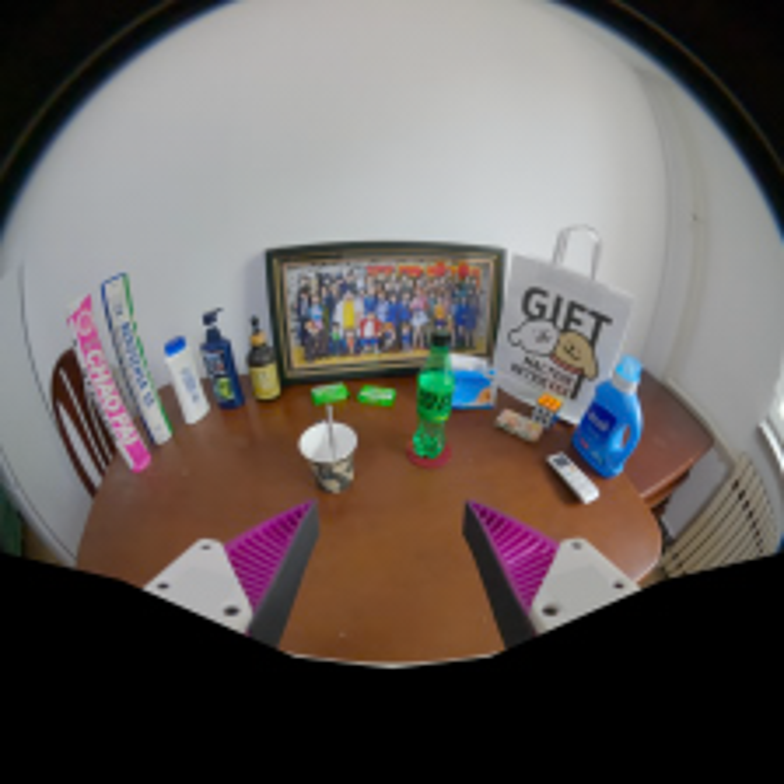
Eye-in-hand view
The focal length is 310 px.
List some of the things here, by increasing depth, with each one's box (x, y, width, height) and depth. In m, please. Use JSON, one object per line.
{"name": "white bottle blue cap", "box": [612, 357, 28, 35], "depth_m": 0.447}
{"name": "white paper cup", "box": [298, 424, 59, 70], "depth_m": 0.447}
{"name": "white remote control", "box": [546, 452, 52, 52], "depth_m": 0.478}
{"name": "green soda bottle", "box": [413, 329, 42, 129], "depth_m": 0.485}
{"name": "blue detergent bottle", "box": [574, 357, 70, 119], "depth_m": 0.492}
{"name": "white bottle blue cap", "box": [164, 336, 22, 21], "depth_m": 0.534}
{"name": "white gift bag", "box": [494, 228, 140, 196], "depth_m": 0.608}
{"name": "dark blue pump bottle", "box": [200, 308, 45, 102], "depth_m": 0.612}
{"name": "brown glass bottle", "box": [248, 315, 32, 87], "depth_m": 0.673}
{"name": "blue tissue pack", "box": [452, 354, 45, 56], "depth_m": 0.695}
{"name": "small green packet", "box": [312, 382, 38, 24], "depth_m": 0.716}
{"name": "small green packet", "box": [357, 385, 39, 21], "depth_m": 0.720}
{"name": "framed group photo", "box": [266, 242, 238, 140], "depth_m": 0.734}

